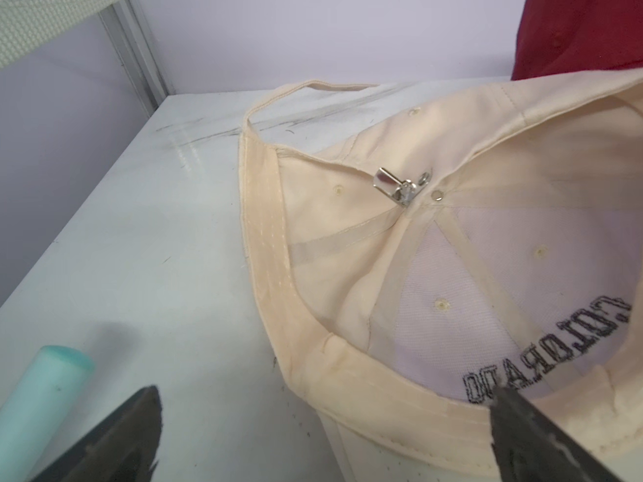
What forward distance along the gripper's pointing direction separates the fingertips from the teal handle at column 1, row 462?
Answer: 16 millimetres
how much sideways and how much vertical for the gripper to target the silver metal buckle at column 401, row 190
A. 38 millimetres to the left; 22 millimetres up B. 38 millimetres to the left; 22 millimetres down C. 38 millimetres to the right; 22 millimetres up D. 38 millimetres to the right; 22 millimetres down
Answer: C
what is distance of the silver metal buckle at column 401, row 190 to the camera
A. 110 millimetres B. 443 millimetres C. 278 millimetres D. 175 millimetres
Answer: D
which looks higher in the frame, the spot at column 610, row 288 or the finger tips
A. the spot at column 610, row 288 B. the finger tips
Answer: A
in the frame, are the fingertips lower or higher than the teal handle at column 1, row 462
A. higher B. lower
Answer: A
